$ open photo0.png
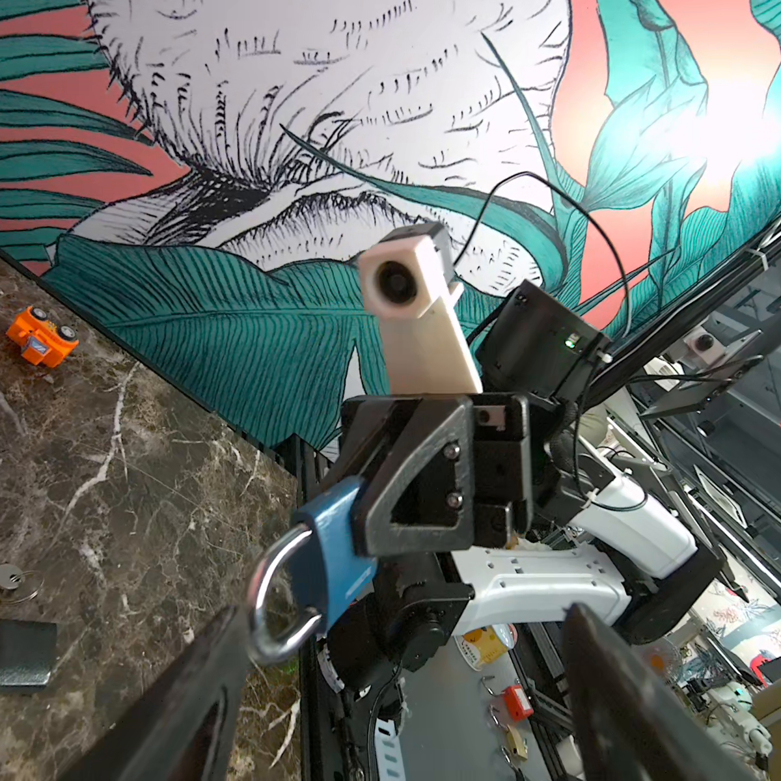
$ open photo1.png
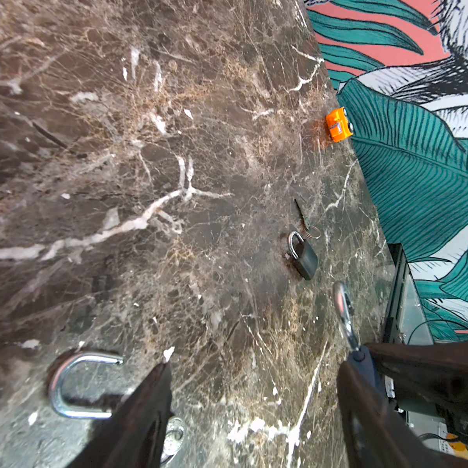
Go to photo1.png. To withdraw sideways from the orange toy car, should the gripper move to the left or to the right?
left
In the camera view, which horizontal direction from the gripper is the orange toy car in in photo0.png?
left
